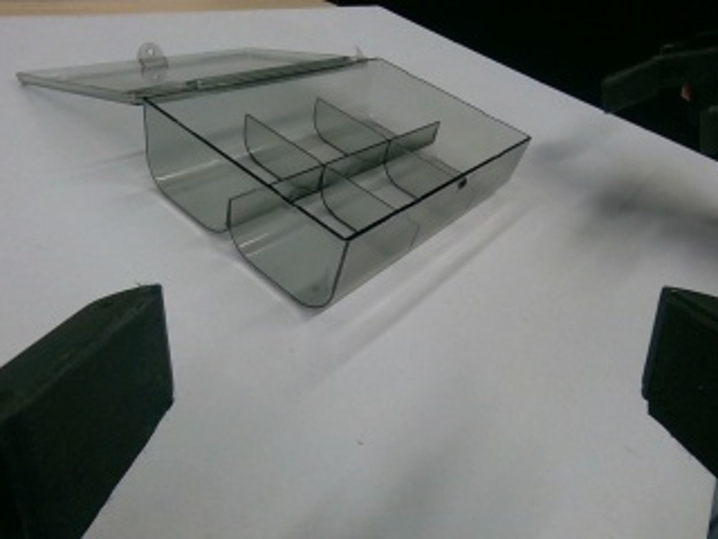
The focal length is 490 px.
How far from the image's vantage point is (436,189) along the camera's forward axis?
0.729 feet

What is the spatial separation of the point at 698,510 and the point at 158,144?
27.0 cm

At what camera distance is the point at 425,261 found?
0.842 ft

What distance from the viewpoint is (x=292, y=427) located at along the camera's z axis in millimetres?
170

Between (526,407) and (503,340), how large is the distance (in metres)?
0.036

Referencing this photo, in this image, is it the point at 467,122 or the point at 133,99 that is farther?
the point at 467,122

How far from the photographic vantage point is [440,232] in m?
0.280

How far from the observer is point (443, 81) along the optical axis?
0.468 metres

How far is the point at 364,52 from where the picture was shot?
0.472 meters

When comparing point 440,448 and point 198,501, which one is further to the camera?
point 440,448

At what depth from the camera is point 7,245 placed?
197mm

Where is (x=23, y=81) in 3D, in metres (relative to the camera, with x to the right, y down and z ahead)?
(-0.197, -0.110, 0.286)

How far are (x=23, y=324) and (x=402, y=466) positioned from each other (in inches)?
5.63

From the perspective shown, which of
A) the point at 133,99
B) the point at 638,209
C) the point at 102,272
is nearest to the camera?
the point at 102,272

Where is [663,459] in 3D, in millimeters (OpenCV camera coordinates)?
(125, 78, 197)

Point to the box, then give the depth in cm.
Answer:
(337, 178), 26.6 cm

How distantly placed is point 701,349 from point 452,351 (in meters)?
0.142

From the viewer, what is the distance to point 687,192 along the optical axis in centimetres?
41.7
